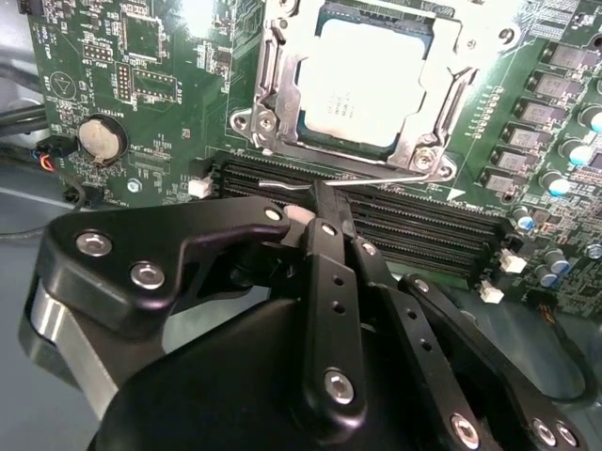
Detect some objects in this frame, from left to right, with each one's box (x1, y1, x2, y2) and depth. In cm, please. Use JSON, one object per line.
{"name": "black cable", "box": [0, 63, 42, 93], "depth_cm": 18.6}
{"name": "black cable", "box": [0, 169, 87, 241], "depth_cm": 18.1}
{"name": "black cable", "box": [0, 117, 48, 137], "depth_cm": 19.3}
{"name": "black cable", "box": [0, 105, 45, 126], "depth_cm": 19.3}
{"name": "green motherboard", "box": [29, 0, 602, 317], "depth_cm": 16.1}

